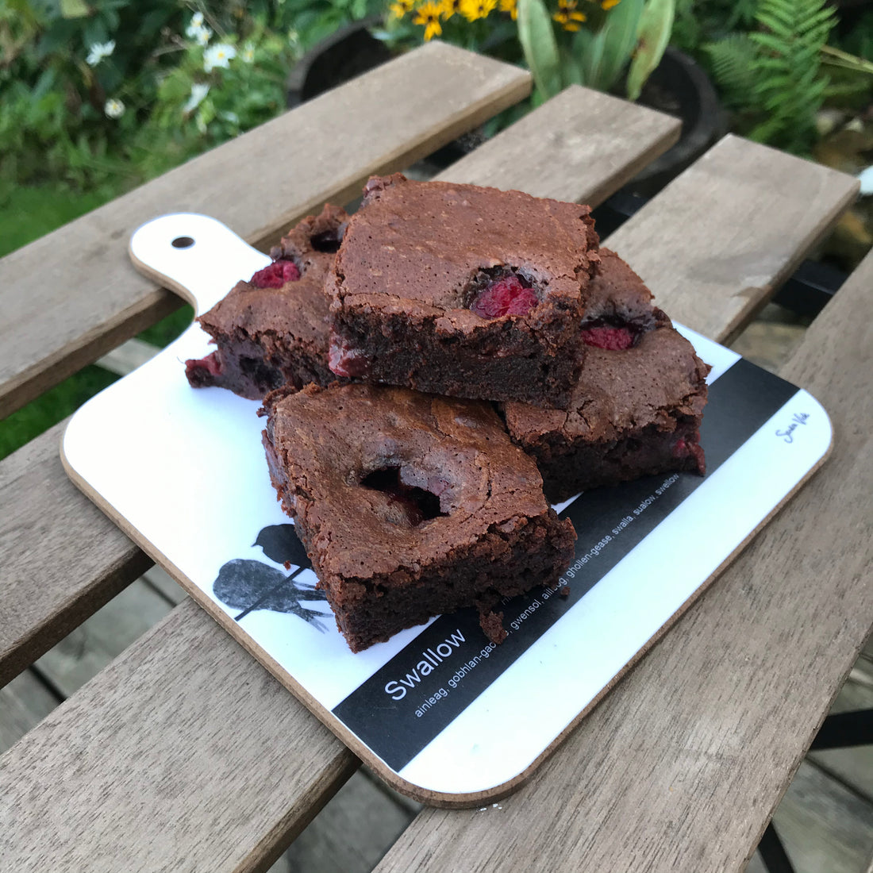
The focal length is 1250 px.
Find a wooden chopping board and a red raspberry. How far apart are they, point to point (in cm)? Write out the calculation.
Wooden chopping board: at (438, 664), depth ≈ 30.8 cm
Red raspberry: at (505, 298), depth ≈ 31.9 cm
Offset in the image plane ≈ 9.3 cm
Depth offset = 31.9 - 30.8 = 1.1 cm
Distance = √(offset in the image plane² + depth offset²) = √(9.3² + 1.1²) = 9.4 cm
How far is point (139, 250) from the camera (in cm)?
40.7
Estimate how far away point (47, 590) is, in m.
0.326
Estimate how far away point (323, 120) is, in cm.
47.4
